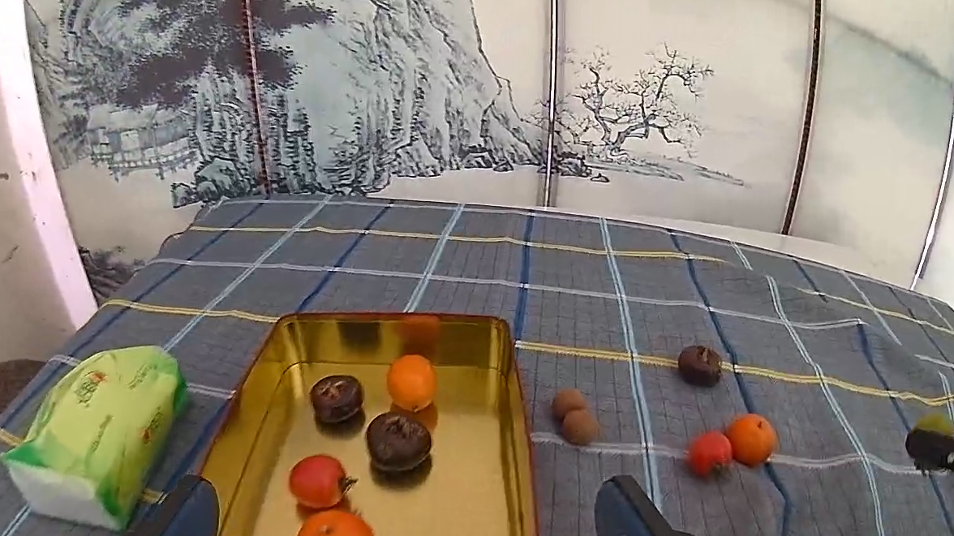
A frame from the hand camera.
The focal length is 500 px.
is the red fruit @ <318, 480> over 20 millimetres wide yes
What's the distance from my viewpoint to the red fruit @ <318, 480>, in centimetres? around 27.3 centimetres
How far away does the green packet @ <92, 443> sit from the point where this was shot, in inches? around 10.1 inches
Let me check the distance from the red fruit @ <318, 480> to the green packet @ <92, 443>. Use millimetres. around 143 millimetres
